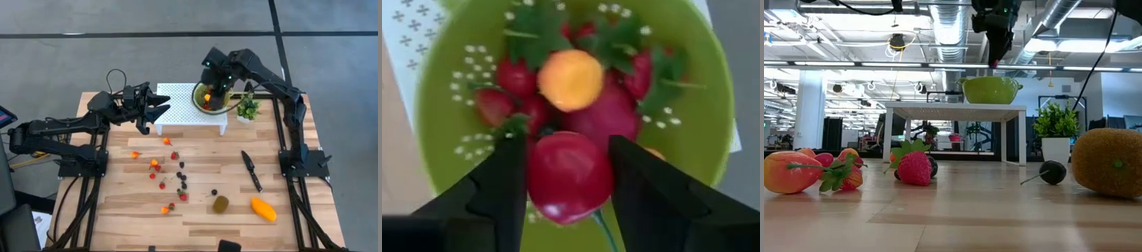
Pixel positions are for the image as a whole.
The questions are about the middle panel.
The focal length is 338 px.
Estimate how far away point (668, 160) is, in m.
0.181
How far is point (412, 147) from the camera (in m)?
0.350
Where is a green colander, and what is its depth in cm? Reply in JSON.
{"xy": [702, 136], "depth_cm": 17.1}
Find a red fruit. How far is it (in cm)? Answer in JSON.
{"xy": [566, 175], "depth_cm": 9.2}
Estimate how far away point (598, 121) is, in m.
0.177
